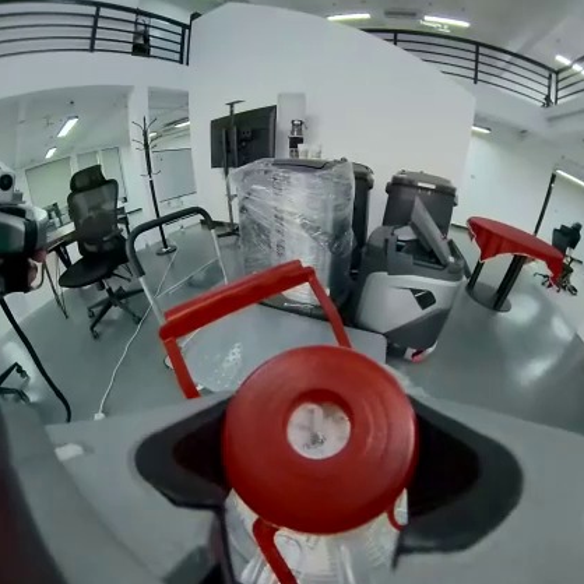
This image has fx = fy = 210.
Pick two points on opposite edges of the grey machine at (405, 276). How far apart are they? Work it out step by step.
Physical size ≈ 51.7 cm
Edge pixels: (363, 258), (454, 297)
Size in pixels = sqrt((454 - 363)^2 + (297 - 258)^2) = 99 px
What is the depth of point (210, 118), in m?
2.447
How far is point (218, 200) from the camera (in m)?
3.169
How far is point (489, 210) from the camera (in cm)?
402.3
